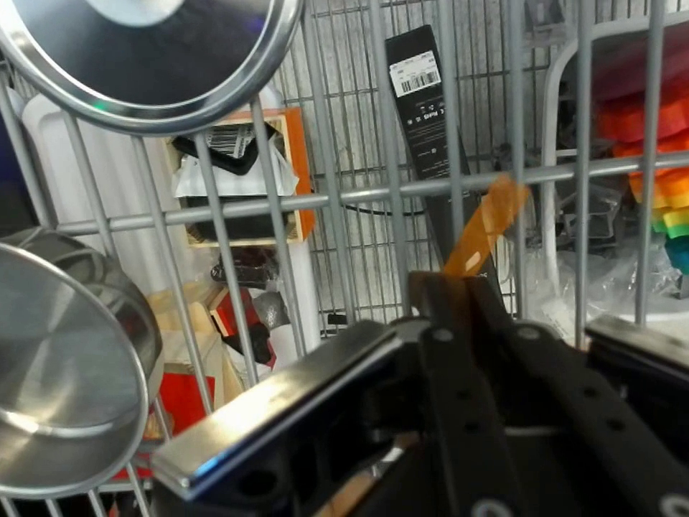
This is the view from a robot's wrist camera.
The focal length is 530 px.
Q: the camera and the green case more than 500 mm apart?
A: green case not visible
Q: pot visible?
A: yep
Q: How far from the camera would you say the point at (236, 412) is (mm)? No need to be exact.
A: 98
